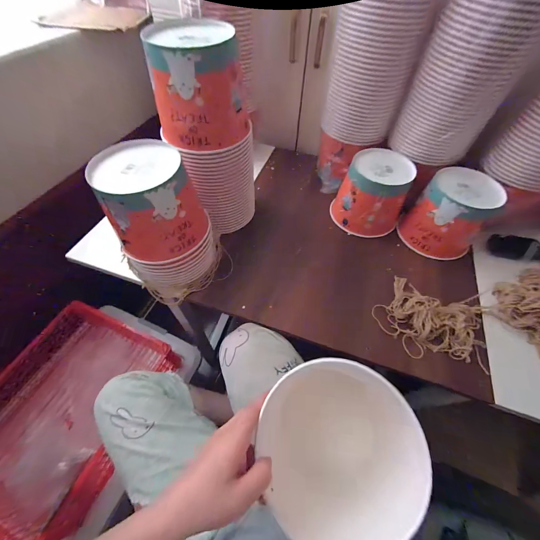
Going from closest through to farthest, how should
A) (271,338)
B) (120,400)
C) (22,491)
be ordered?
(271,338) → (120,400) → (22,491)

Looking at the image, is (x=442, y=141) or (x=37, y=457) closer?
(x=442, y=141)

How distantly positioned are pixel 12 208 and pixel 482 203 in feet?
3.978

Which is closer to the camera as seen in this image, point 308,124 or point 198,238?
point 198,238

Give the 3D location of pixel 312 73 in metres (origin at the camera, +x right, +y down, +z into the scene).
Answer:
(0.111, -0.521, 0.661)

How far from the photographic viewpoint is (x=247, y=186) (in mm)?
564

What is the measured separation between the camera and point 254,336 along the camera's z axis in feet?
1.423

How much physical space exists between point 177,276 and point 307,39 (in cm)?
65.0

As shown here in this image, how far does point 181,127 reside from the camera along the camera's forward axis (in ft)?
1.335

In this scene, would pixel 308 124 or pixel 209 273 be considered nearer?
pixel 209 273

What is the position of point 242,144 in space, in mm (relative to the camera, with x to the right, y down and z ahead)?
(-53, -240, 479)

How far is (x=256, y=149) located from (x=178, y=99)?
1.524 feet

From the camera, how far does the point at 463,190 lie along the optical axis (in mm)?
517

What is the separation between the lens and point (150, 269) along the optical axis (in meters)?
0.473

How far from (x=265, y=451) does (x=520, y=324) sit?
1.702 feet

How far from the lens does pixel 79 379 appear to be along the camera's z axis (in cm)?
77.3

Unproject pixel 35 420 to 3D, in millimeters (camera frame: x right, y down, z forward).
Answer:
(-627, 402, 667)

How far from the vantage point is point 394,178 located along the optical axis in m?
0.528

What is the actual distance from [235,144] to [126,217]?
23.5 centimetres

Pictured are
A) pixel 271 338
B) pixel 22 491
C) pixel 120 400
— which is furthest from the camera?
pixel 22 491

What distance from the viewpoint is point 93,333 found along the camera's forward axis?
0.824 m

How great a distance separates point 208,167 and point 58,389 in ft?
2.578

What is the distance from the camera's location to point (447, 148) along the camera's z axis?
497 millimetres
